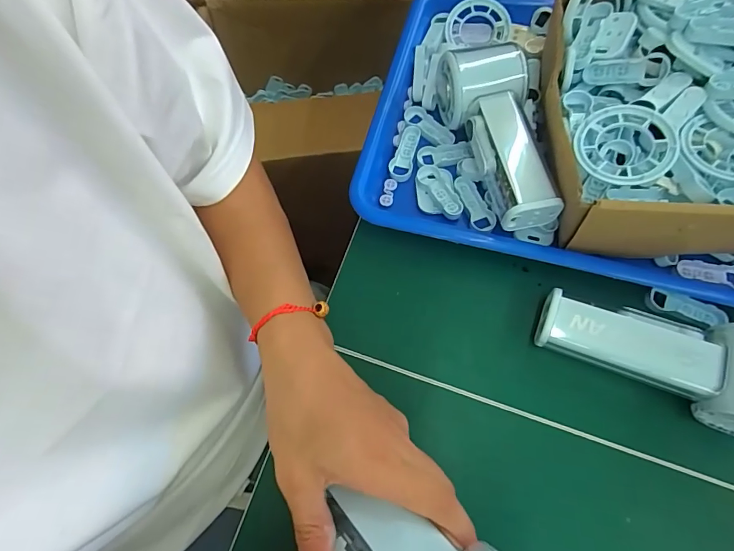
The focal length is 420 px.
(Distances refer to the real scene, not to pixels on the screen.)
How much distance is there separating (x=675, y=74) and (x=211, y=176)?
0.309 meters

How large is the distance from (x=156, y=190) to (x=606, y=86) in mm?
298

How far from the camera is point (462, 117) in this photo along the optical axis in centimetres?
32.3

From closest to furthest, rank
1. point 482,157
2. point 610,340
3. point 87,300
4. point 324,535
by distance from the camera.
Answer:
point 87,300 → point 324,535 → point 610,340 → point 482,157

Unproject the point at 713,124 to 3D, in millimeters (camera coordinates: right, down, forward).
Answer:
(220, -96, 265)

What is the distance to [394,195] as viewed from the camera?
340 mm

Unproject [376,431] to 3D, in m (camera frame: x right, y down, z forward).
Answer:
(0.005, 0.083, 0.220)

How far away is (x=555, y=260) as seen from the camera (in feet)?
0.938

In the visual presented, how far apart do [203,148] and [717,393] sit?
0.341 m

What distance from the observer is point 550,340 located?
0.278m

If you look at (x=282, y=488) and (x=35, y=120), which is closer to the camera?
(x=35, y=120)

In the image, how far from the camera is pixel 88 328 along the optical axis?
0.623 feet

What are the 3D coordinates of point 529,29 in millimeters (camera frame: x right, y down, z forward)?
(146, -220, 374)

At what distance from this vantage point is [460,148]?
0.345m

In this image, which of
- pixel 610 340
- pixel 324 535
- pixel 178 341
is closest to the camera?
pixel 324 535

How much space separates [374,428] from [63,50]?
209 millimetres

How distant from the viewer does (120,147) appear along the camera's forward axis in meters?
0.181

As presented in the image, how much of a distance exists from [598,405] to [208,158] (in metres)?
0.303

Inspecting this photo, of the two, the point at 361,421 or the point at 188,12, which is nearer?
the point at 361,421

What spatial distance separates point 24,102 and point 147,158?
0.167 feet

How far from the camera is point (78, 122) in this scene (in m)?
0.163

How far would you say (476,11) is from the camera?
37.3 centimetres
